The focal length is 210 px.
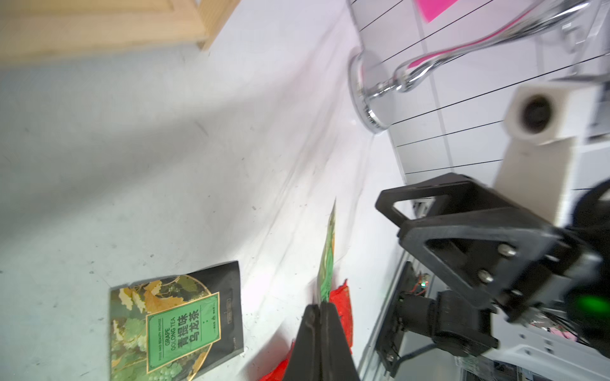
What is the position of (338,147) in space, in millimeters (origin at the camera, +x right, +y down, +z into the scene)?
(38, -65, 342)

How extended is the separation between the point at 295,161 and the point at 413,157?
1.406 feet

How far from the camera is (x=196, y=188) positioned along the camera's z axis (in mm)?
183

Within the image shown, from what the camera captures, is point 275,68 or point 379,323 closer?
point 275,68

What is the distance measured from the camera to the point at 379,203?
0.17 m

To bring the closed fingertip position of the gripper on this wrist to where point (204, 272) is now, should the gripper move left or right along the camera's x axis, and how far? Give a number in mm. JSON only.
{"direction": "left", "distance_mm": 94}

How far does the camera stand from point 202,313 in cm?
17.8

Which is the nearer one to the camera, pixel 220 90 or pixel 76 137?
pixel 76 137

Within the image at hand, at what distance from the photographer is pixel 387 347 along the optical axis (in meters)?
0.38

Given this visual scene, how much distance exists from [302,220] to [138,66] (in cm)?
20.2

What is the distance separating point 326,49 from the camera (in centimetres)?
34.1

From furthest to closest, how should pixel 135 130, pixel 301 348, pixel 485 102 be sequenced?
1. pixel 485 102
2. pixel 135 130
3. pixel 301 348

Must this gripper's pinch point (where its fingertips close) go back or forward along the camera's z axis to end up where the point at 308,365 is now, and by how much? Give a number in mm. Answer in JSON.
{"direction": "back", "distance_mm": 34}

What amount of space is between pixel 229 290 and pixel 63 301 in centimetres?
10.2

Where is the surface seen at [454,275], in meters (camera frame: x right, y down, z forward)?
(0.089, 0.051, 0.137)

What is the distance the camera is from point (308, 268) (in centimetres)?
27.1

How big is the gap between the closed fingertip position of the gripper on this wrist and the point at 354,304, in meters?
0.28

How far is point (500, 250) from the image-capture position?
12.8 centimetres

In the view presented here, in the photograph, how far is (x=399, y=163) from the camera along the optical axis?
52.1 cm

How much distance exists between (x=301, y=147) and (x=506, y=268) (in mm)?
224

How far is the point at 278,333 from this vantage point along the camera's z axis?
0.23m

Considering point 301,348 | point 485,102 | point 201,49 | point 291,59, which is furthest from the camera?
point 485,102

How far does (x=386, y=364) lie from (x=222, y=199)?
15.23 inches

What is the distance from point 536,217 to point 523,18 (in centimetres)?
32.1

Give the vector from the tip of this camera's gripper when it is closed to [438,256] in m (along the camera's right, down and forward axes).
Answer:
(0.079, -0.011, 0.043)

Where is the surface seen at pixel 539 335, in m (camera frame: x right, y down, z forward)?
(0.331, 0.199, 0.313)
